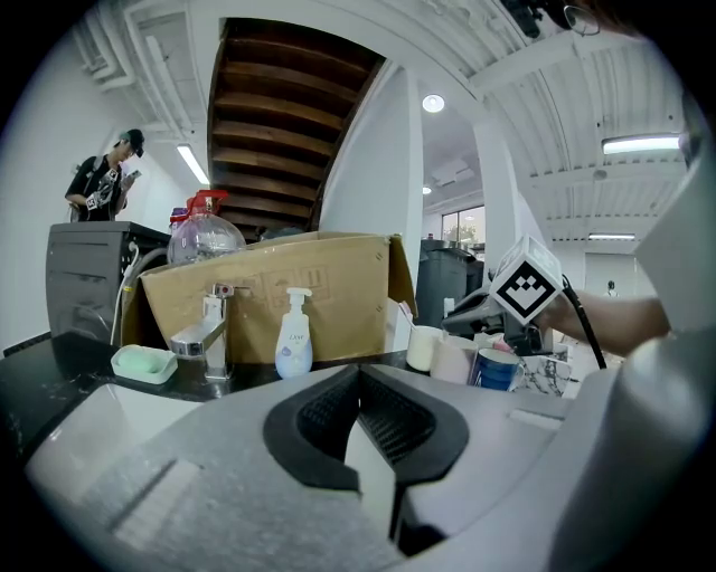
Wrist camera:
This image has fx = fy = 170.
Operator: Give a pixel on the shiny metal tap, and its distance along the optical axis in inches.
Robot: (x=206, y=330), 6.8 inches
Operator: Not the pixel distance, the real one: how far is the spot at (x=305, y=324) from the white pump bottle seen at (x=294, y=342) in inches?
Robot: 1.5 inches
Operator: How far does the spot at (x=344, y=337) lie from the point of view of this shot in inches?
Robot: 14.9 inches
